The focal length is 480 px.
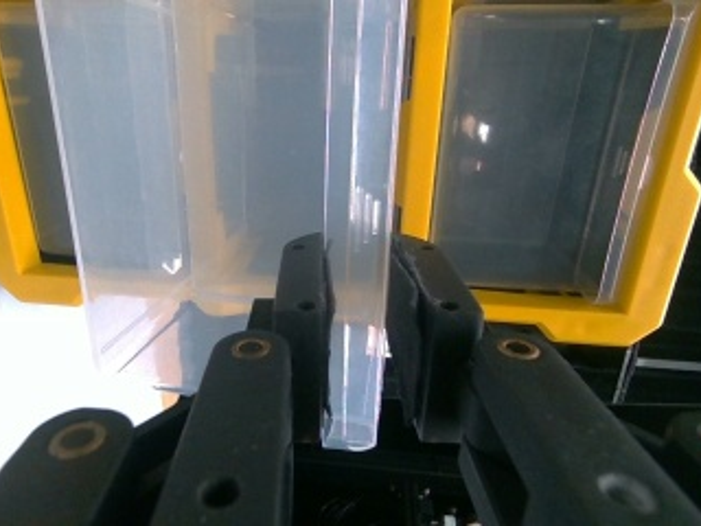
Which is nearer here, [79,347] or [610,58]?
[610,58]

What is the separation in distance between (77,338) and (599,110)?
321mm

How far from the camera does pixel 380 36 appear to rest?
0.09m

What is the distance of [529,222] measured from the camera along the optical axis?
8.26 inches

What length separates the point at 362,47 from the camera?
91mm

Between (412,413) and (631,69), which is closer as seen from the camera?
(412,413)

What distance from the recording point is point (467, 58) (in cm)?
18.6

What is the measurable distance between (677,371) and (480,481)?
250.4 centimetres

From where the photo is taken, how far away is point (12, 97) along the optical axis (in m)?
0.20

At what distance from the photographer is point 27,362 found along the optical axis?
258mm

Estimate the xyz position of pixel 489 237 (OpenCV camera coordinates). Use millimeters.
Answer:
(61, -11, 214)

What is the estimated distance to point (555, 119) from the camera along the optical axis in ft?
0.64

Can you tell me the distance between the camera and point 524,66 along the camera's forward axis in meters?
0.19

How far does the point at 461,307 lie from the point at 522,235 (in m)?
0.14

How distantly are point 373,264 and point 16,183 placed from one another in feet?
0.64

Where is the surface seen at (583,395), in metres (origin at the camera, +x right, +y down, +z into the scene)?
(0.031, 0.017, 0.065)

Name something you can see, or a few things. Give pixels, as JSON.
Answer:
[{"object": "clear wall", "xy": [362, 163]}]

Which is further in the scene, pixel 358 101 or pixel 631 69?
pixel 631 69
